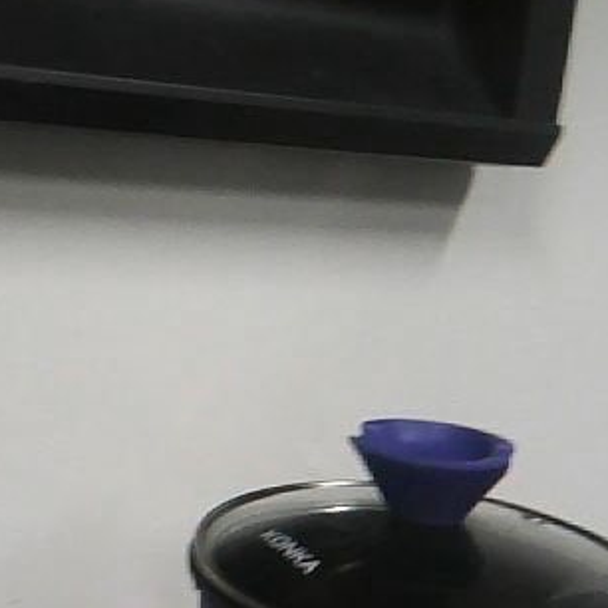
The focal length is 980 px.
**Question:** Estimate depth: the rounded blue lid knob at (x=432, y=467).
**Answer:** 13.1 inches

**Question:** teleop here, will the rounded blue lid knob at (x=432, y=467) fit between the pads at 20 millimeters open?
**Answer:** no

